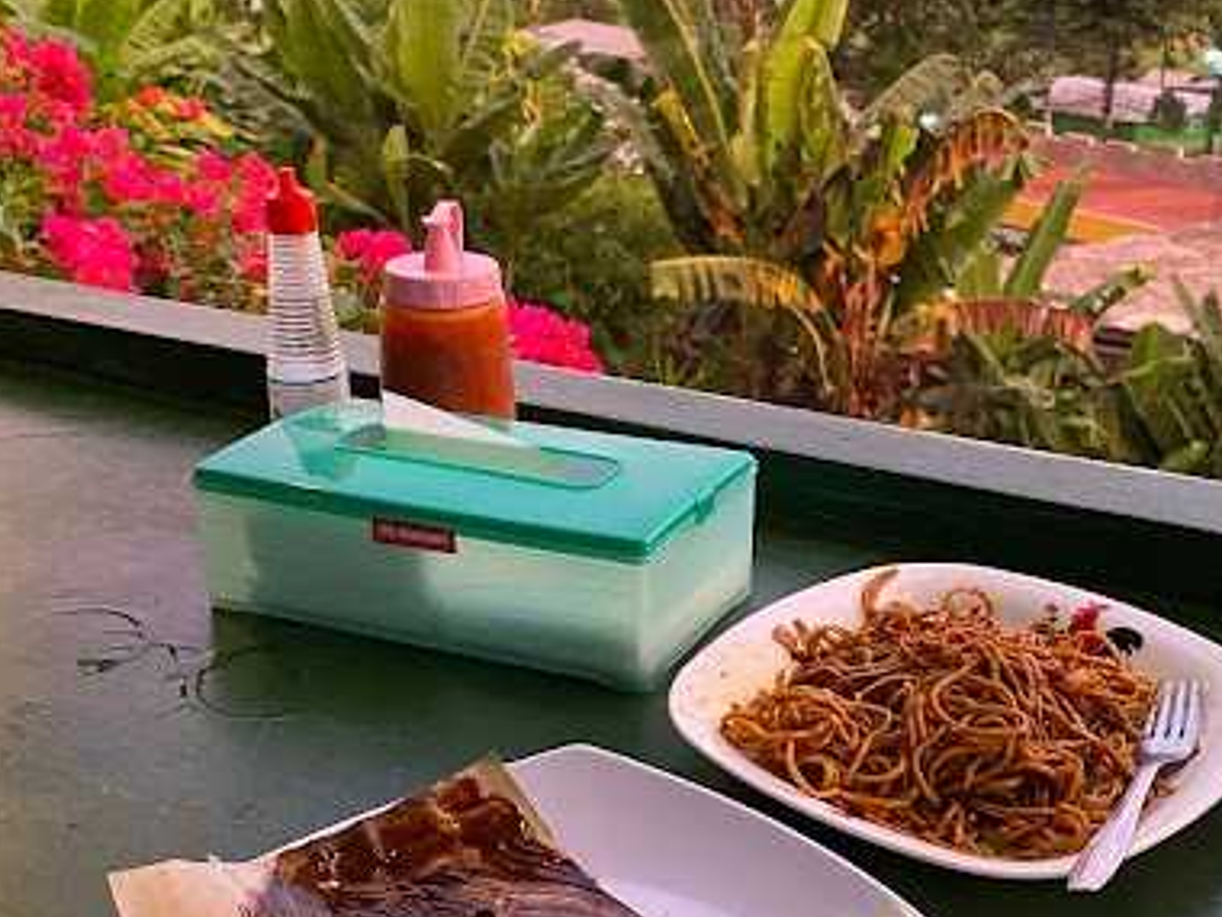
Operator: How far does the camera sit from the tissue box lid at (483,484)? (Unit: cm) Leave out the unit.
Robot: 89.8
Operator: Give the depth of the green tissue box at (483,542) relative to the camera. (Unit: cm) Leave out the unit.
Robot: 88.3
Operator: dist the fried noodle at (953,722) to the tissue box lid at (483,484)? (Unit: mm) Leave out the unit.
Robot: 184
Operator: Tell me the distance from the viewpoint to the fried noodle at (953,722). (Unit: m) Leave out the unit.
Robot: 0.833
